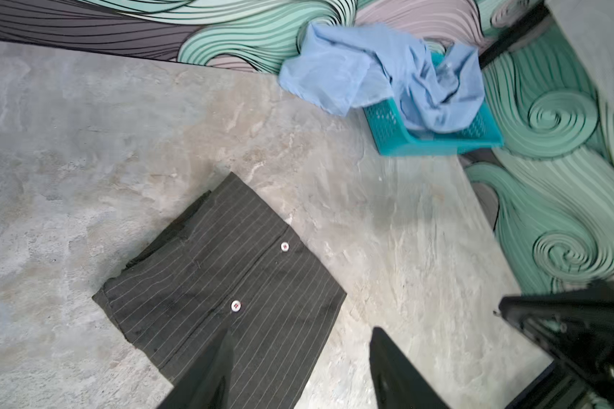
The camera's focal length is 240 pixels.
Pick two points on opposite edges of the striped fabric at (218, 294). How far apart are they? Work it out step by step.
Real size ≈ 25.5 cm
Edge pixels: (170, 239), (302, 390)
Apparent size = √((302 - 170)² + (390 - 239)²) = 201 px
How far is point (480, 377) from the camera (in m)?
0.45
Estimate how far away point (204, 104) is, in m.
0.44
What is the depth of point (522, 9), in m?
0.59
